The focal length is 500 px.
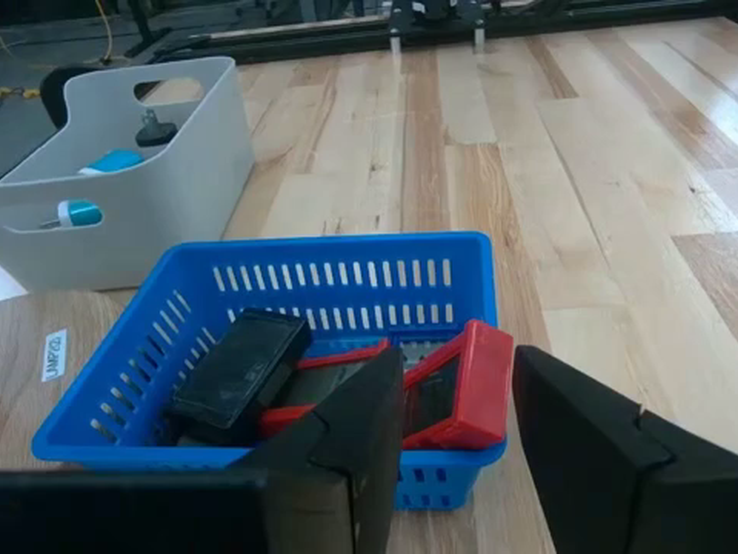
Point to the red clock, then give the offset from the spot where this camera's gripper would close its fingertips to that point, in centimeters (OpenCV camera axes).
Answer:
(465,385), offset (0.7, 1.1, 3.3)

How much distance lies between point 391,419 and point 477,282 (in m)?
0.142

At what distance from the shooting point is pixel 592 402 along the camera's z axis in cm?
7.4

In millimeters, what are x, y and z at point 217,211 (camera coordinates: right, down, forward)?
(-102, -44, 352)

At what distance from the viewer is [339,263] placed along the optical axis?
235 mm

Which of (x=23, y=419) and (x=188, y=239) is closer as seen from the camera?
(x=23, y=419)

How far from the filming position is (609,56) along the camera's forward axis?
53.6 cm

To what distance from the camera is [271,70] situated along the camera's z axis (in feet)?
2.157

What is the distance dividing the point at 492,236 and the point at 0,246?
29.0 cm

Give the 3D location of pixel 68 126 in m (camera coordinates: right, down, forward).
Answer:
(-0.231, -0.116, 0.409)

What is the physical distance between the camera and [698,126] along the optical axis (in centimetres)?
38.5

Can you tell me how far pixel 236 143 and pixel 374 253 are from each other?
8.43 inches

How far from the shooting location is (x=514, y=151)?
0.396 metres

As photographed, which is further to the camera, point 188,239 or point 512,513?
point 188,239

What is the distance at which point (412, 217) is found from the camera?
34.5cm

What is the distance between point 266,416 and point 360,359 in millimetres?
45

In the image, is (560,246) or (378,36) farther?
(378,36)

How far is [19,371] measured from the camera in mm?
237
